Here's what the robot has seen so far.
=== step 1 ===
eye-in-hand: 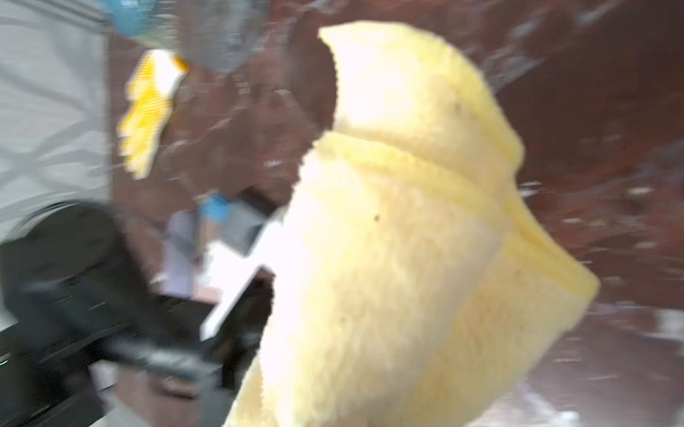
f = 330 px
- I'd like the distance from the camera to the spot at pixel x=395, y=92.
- 7.5 centimeters.
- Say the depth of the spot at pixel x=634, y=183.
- 18.5 centimeters.
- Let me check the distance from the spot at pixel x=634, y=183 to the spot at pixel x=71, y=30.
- 89.6 centimeters.
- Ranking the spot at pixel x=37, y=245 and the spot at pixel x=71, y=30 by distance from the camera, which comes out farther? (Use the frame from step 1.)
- The spot at pixel x=71, y=30.
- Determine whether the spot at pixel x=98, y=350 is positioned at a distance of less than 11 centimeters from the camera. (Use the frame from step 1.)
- No.
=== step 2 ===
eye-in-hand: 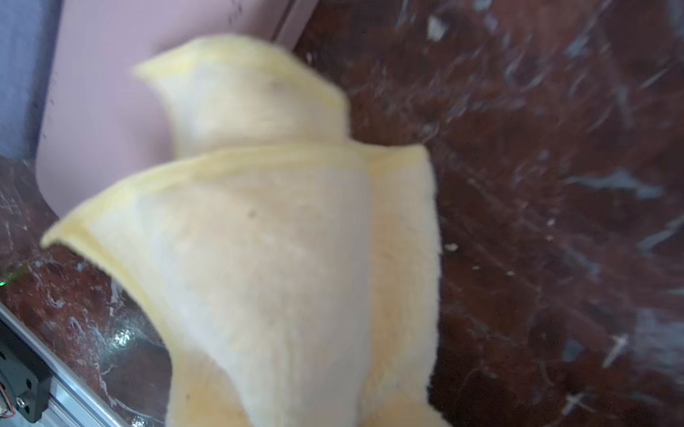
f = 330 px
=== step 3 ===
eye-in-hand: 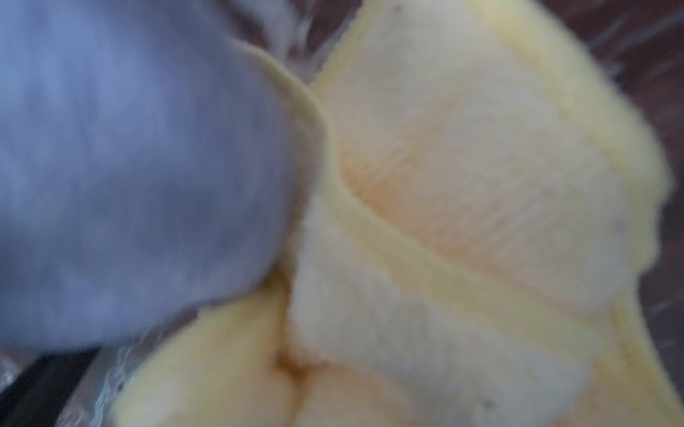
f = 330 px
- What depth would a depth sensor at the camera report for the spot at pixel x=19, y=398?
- 8.9 centimeters.
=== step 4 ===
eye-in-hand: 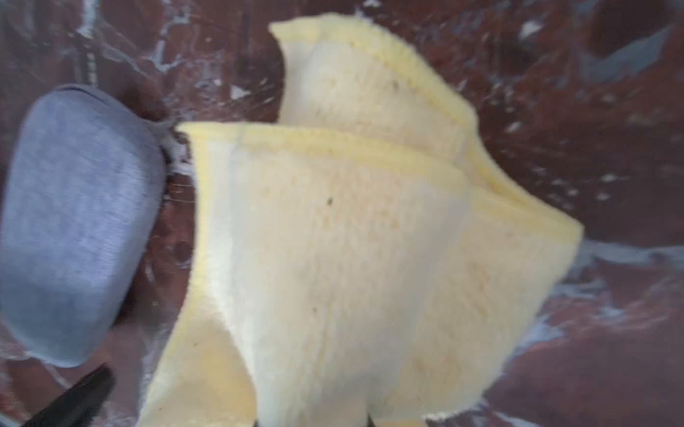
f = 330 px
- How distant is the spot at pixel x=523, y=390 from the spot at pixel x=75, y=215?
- 19.9 centimeters.
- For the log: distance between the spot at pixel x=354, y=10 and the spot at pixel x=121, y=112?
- 9.9 centimeters.
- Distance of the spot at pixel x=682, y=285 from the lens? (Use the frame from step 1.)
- 17.4 centimeters.
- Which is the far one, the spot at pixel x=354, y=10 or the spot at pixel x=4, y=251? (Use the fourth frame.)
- The spot at pixel x=4, y=251.
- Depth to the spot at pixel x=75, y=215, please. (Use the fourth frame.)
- 13.7 centimeters.
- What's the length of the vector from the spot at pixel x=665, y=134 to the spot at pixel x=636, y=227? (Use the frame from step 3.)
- 1.7 centimeters.
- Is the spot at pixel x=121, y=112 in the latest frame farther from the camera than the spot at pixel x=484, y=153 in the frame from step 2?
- Yes.
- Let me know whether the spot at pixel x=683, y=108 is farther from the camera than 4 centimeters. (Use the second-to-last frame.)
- Yes.
